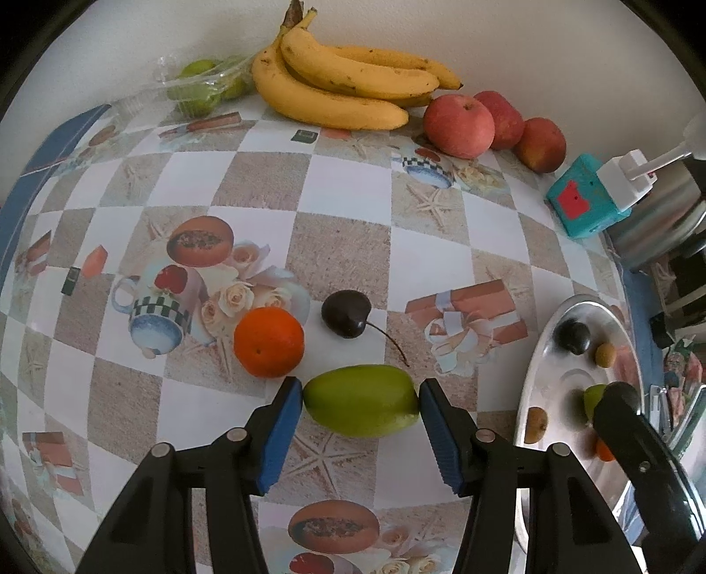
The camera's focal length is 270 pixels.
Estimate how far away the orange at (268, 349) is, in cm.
13.1
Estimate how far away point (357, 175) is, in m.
0.20
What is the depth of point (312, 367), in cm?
14.9
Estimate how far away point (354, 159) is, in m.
0.20
